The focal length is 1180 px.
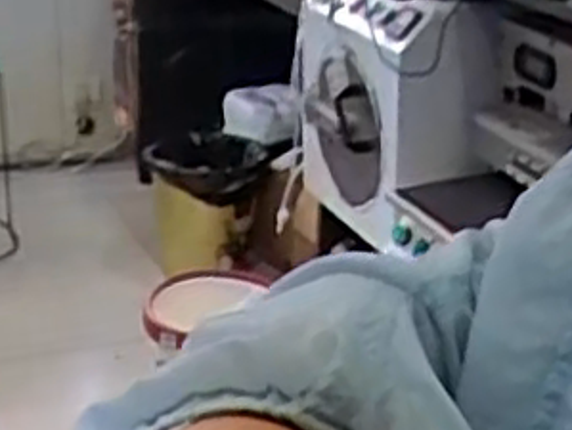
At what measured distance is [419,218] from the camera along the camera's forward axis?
5.357 feet

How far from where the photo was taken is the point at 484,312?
0.316m

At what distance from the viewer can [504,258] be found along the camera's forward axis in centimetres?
31.8

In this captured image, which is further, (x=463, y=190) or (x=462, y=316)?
(x=463, y=190)

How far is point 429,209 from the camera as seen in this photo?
1.610 metres

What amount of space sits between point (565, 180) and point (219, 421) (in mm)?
118

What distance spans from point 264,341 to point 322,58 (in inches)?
65.66

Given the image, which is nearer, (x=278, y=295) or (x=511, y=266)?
(x=511, y=266)

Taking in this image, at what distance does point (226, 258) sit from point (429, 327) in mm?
2087

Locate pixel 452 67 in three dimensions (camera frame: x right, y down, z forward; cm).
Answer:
(22.8, -20.1, 162.3)

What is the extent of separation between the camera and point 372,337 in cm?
31.9

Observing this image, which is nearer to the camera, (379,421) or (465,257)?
(379,421)

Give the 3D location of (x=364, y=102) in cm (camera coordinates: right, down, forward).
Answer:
(11.9, -17.1, 179.8)

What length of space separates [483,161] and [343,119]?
279 mm

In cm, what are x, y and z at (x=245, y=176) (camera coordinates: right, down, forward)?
(-8.0, -7.6, 235.7)

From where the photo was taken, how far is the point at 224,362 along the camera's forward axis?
0.285 meters

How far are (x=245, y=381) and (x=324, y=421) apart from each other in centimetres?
2.4

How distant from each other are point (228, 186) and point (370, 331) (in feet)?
6.570

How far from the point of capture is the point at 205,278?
1857mm

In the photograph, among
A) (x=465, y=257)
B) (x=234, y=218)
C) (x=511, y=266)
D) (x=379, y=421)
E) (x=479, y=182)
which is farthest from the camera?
(x=234, y=218)

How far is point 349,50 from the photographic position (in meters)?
1.835

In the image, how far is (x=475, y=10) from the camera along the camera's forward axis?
1.613 metres

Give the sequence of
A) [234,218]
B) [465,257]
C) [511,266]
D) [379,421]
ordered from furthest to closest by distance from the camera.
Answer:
1. [234,218]
2. [465,257]
3. [511,266]
4. [379,421]
